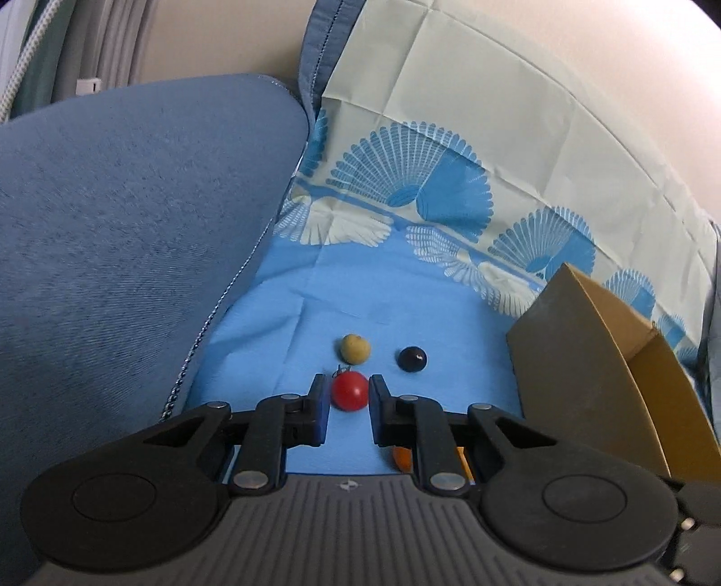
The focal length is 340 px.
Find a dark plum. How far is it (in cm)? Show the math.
Location: (411, 359)
Endpoints: (395, 359), (427, 359)
Size in the image = 427 - 395 = 32 px
True size ≈ 3.0 cm
Distance = focal length * true size / size in the image = 340 * 3.0 / 32 = 31.9 cm
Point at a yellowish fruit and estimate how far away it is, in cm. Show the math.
Location: (355, 348)
Endpoints: (339, 343), (369, 357)
Size in the image = sqrt((369 - 339)^2 + (357 - 343)^2) = 33 px
True size ≈ 2.8 cm
Distance = focal length * true size / size in the image = 340 * 2.8 / 33 = 28.8 cm
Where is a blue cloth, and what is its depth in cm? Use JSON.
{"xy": [280, 316], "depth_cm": 30.9}
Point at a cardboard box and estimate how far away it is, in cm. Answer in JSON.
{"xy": [586, 361], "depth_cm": 26.9}
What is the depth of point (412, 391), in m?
0.299
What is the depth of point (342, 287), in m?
0.366
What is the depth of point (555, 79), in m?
0.406
